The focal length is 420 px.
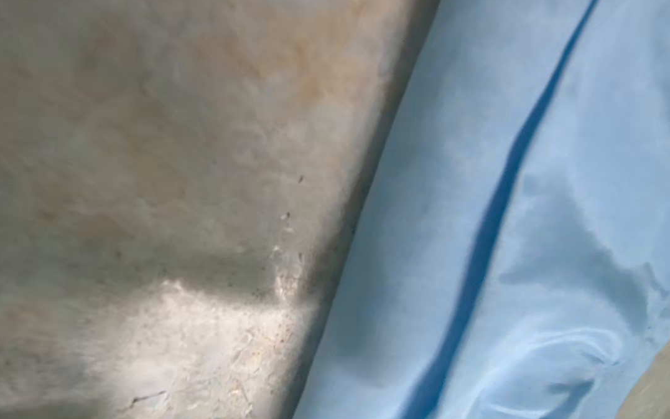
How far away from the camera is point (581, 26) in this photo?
0.371ft

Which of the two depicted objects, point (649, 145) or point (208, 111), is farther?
point (649, 145)

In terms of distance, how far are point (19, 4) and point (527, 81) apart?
105mm

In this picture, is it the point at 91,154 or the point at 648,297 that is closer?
the point at 91,154

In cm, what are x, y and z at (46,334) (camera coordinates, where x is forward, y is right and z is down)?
(8.1, -6.2, 2.5)

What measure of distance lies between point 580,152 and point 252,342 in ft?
0.342

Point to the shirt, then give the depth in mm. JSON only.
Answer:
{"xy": [507, 266], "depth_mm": 129}

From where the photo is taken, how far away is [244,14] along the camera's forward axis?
8.4 centimetres

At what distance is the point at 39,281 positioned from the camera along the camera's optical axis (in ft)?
0.255

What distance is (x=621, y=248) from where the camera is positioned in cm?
16.1

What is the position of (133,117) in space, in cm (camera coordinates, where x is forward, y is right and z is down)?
(7.9, -3.9, -1.6)

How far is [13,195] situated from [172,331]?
0.044 metres

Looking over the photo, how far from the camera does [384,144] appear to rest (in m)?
0.111

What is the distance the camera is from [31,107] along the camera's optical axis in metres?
0.070

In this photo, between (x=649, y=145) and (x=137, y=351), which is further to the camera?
(x=649, y=145)

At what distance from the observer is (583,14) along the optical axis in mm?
113

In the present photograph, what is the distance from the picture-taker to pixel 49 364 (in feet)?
0.274
